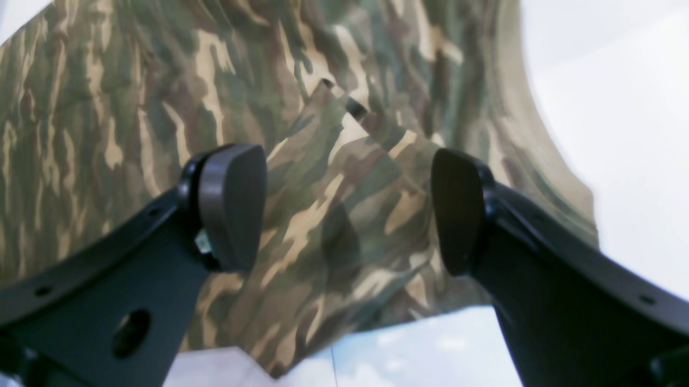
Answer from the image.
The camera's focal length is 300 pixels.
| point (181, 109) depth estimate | 26.1 centimeters. |
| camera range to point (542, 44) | 19.1 centimeters. |
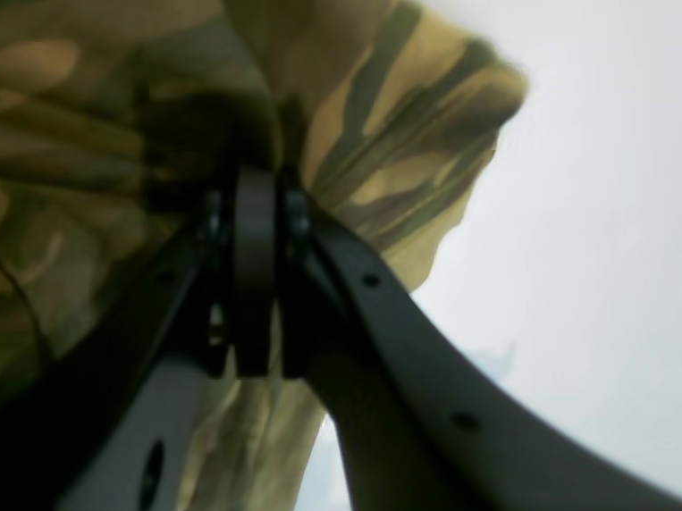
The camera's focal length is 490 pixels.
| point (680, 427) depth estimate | 21.0 centimeters. |
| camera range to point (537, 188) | 14.9 centimeters. |
